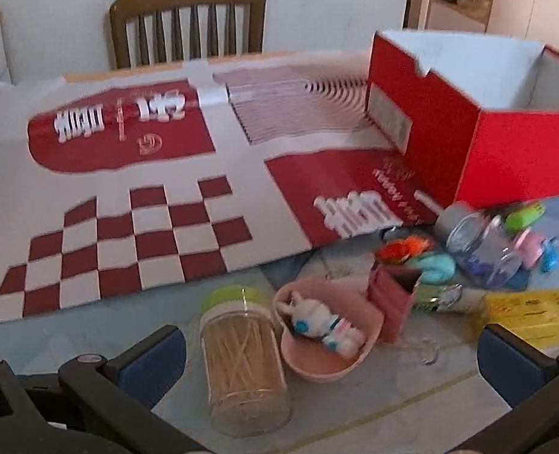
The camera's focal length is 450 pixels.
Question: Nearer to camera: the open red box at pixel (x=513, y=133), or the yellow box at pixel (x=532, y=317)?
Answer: yellow box

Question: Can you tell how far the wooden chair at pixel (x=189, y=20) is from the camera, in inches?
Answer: 48.0

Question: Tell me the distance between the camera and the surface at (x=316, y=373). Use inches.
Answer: 10.2

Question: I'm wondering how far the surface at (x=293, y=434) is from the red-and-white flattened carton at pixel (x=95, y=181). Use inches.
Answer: 12.2

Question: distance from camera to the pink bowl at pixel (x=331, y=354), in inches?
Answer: 10.7

